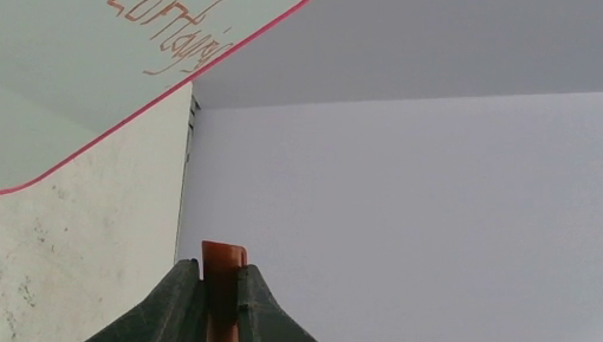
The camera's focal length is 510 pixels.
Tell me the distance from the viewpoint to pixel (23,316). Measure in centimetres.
around 41.1 cm
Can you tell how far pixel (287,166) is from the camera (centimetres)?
around 94.2 cm
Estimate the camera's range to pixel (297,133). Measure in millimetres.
around 969 mm
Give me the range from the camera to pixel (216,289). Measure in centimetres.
around 14.5 cm
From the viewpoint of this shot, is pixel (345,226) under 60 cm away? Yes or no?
no
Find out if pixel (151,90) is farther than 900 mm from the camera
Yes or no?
no
